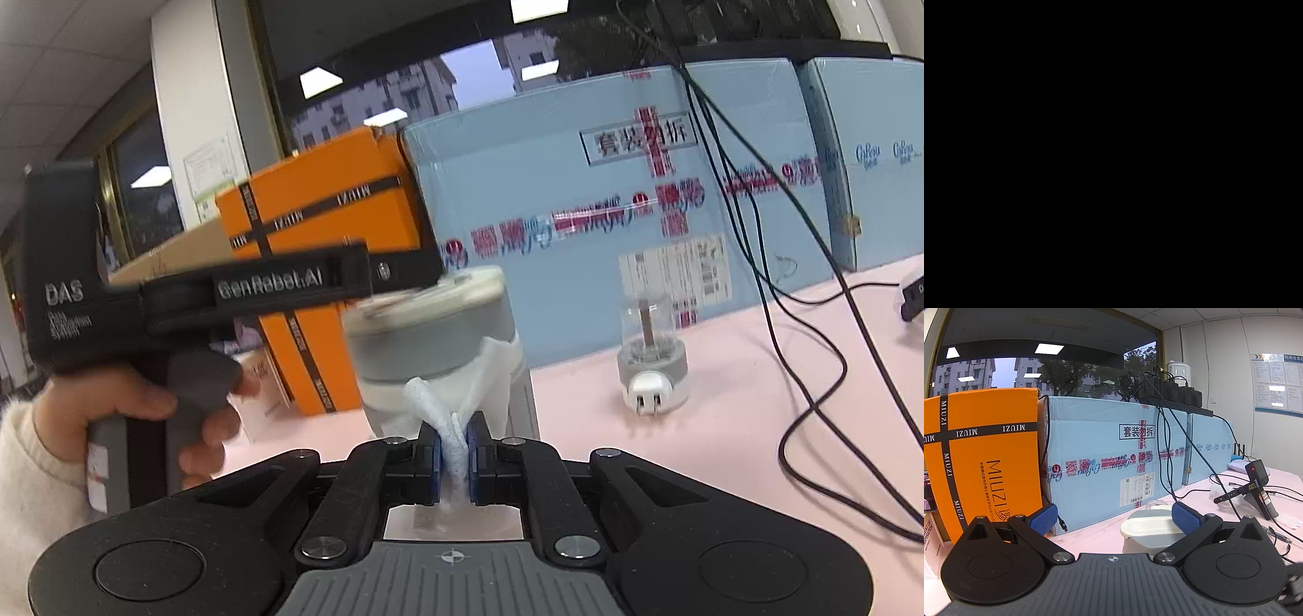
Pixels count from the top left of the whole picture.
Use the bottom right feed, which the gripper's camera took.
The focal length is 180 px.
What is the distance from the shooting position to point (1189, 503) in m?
0.532

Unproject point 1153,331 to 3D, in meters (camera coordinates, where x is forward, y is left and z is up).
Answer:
(2.536, -0.720, 2.406)

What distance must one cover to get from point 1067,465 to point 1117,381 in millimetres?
3749

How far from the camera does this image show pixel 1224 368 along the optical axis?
74.56 inches

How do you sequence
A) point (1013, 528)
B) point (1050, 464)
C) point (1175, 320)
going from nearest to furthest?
point (1013, 528) < point (1050, 464) < point (1175, 320)

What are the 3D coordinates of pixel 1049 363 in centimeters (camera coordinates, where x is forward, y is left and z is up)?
(313.3, 136.3, 208.0)

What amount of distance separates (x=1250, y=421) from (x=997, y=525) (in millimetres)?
2564

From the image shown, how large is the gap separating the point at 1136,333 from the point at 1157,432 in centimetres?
319.8

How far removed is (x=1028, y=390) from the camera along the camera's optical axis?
0.241 metres

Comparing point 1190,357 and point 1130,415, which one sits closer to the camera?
point 1130,415

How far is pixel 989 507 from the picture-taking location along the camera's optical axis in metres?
0.245

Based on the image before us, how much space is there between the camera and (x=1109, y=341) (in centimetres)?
305.2

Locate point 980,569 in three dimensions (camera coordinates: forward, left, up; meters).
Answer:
(0.042, 0.049, -0.039)

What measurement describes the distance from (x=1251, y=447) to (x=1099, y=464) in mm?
2318

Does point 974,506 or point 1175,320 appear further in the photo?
point 1175,320

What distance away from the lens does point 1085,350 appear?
328.4 cm

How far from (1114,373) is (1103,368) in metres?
0.273

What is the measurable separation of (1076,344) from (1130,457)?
3833 millimetres

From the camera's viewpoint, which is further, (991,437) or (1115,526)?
(1115,526)

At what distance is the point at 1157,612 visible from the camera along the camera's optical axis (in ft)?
0.115

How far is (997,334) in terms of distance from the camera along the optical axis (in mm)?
2087

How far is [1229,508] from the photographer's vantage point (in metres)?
0.474

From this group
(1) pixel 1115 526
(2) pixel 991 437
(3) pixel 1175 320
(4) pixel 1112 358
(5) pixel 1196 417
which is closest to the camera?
(2) pixel 991 437
